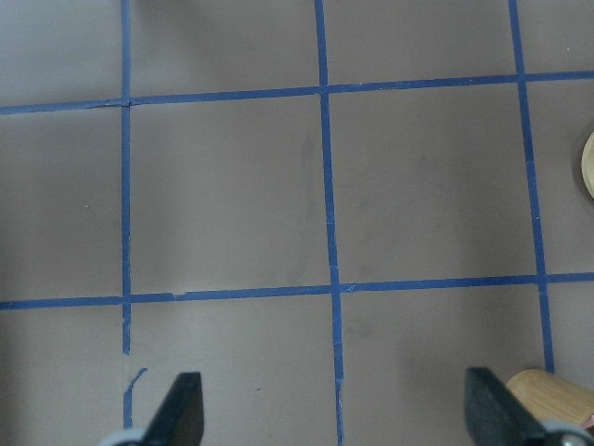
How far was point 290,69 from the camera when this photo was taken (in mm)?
524

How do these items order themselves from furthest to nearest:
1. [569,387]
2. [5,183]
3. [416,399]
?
[5,183], [416,399], [569,387]

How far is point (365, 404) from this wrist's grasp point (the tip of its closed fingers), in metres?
0.365

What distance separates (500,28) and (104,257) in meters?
0.549

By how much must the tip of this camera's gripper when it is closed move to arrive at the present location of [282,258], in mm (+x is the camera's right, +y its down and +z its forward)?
(-31, -16, 345)

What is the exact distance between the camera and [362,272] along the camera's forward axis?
0.501 m

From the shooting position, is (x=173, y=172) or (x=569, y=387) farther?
(x=173, y=172)

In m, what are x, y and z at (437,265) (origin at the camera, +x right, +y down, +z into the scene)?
(0.160, 0.049, 0.499)

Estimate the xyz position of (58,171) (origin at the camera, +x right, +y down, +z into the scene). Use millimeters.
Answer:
(-291, -63, 522)

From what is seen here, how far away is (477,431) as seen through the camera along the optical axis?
13.5 centimetres

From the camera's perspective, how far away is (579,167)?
50.3cm

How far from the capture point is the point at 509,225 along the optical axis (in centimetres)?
50.0

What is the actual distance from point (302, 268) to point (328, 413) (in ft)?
0.540

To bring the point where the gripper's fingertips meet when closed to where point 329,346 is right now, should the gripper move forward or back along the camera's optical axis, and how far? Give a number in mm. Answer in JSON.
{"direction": "forward", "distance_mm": 335}

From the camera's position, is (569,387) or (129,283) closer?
(569,387)

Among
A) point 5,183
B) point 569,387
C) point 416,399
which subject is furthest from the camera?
point 5,183

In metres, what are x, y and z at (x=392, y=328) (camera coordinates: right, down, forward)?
(0.107, 0.121, 0.494)

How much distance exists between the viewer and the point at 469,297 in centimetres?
49.5

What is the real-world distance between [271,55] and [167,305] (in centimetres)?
32.4

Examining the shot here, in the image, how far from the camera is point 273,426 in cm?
48.9

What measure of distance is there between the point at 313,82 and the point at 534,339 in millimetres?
394

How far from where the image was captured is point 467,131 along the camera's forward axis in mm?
511

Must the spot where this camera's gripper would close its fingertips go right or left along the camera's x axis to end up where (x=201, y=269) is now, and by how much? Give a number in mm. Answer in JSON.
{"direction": "left", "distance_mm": 126}

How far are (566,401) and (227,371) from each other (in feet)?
1.124

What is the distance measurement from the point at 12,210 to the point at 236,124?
290 mm

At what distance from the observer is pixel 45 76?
533mm

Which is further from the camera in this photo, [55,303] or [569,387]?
[55,303]
